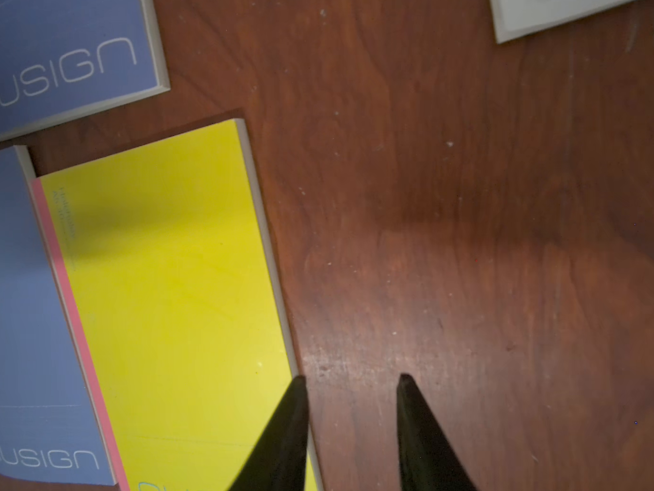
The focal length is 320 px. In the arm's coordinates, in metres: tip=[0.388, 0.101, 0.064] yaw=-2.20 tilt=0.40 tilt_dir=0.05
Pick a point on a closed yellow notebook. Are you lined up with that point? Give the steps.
Closed yellow notebook: pixel (171, 279)
Spot straight below the gripper: (390, 317)
Error right in the image ≈ -0.118 m
Error up in the image ≈ 0.007 m
Image right, in the arm's axes = (cos(yaw), sin(yaw)) = (cos(-2.20), sin(-2.20)) = (-0.589, -0.808)
Image up, in the arm's axes = (-sin(yaw), cos(yaw)) = (0.808, -0.589)
Move = error right * image right + error up * image up = -0.118 * (-0.589, -0.808) + 0.007 * (0.808, -0.589) = (0.075, 0.091) m
Goal = tip + move = (0.388, 0.101) + (0.075, 0.091) = (0.463, 0.192) m
Distance to move = sqrt(0.075^2 + 0.091^2) = 0.118 m
Lined up (within 0.02 m)? 0.118 >= 0.02, so no
